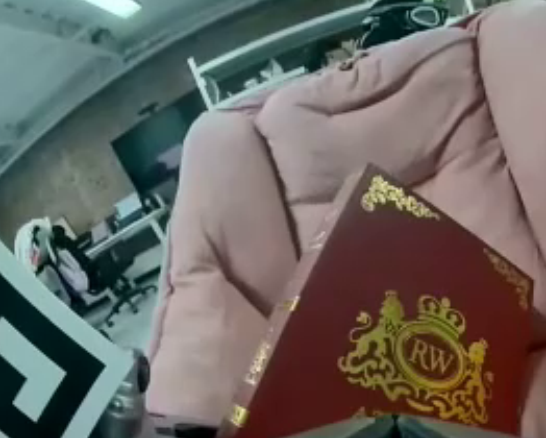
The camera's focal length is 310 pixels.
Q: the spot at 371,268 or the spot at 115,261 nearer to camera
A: The spot at 371,268
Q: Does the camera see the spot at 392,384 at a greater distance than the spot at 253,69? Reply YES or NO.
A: NO
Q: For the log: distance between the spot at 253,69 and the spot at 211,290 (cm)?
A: 367.4 centimeters
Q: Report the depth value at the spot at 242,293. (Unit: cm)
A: 42.5 centimeters
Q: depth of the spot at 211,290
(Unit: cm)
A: 39.8 centimeters
